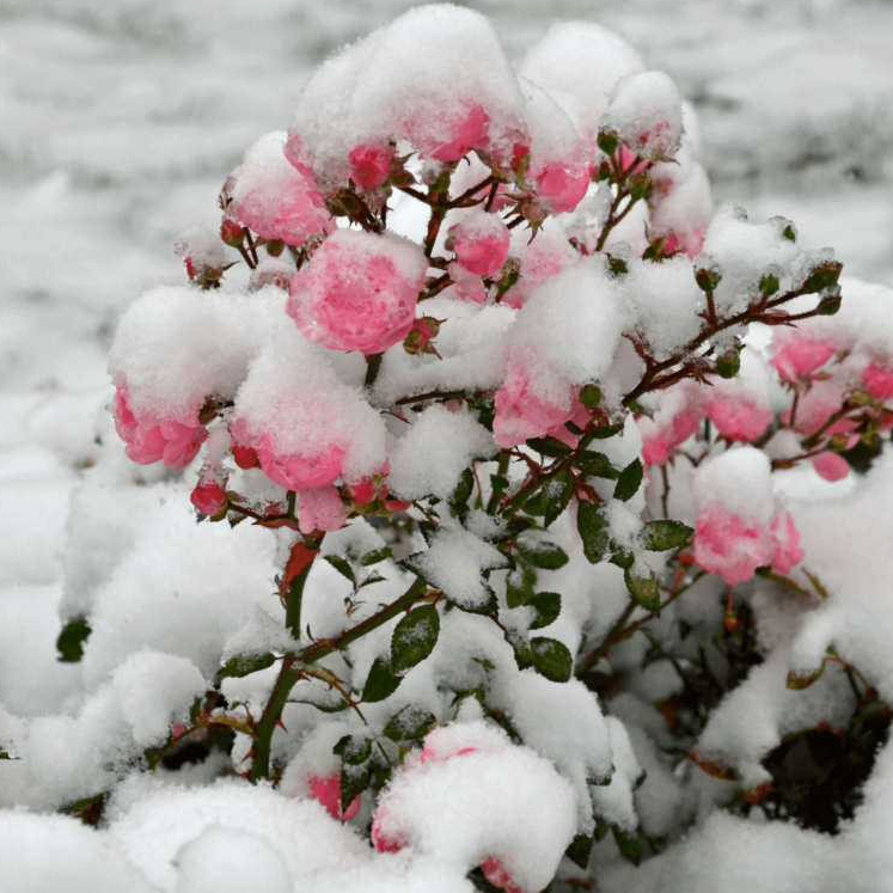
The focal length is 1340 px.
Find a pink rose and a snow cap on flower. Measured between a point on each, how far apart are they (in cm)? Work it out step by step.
Pink rose: at (359, 292), depth ~ 43.3 cm
Snow cap on flower: at (409, 97), depth ~ 43.6 cm
Gap in the image plane ~ 6.6 cm
Depth gap = 43.6 - 43.3 = 0.3 cm
Total distance = sqrt(gap in the image plane**2 + depth gap**2) = sqrt(6.6**2 + 0.3**2) = 6.6 cm
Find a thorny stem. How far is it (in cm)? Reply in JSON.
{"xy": [310, 658], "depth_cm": 55.6}
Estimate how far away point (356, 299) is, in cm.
43.3
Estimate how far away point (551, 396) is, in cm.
46.3
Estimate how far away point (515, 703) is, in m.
0.62
